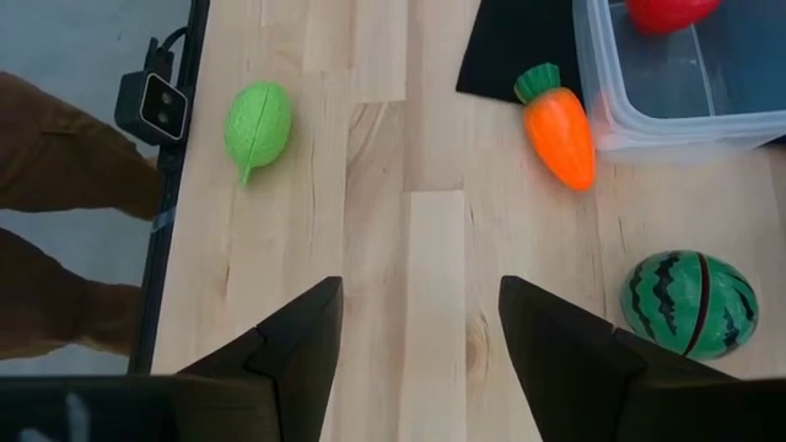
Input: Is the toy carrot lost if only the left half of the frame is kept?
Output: yes
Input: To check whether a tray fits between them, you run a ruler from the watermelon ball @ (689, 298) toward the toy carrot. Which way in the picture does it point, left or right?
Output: left
